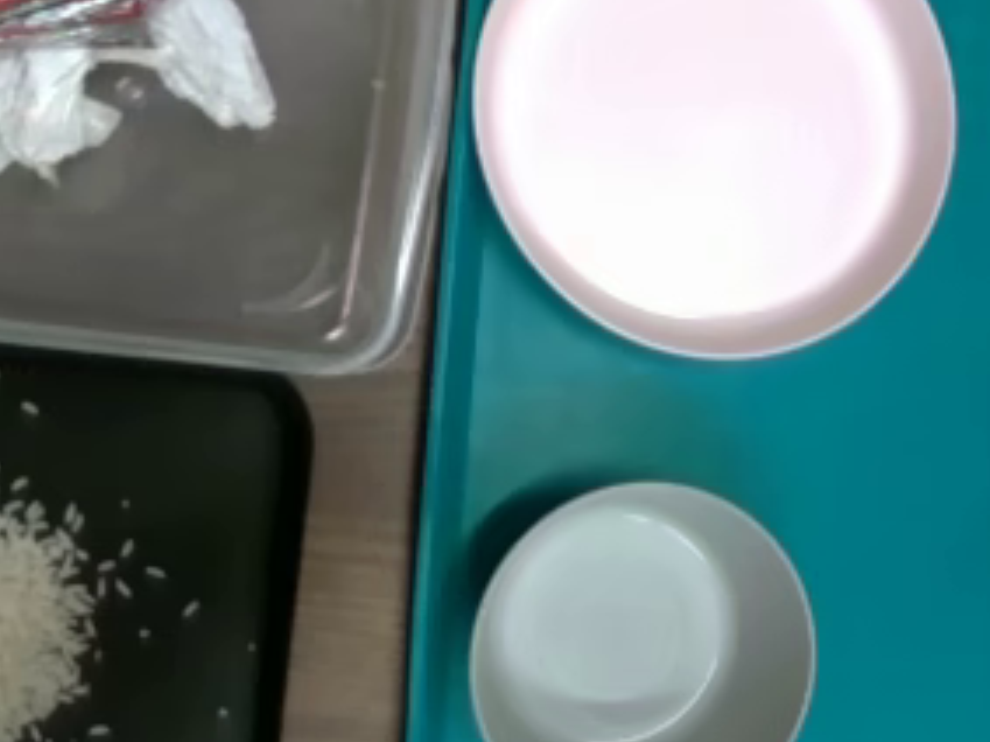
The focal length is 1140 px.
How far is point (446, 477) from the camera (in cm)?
42.1
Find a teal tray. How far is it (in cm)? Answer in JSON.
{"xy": [858, 435], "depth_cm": 45.0}
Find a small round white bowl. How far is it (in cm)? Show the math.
Location: (641, 663)
Edge pixels: (474, 661), (813, 661)
Apparent span = 813 - 474 = 339 px
Physical span ≈ 12.3 cm
Depth = focal length × physical span / apparent span = 1140 × 12.3 / 339 = 41.4 cm
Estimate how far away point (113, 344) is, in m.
0.316
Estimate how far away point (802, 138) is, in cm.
44.8
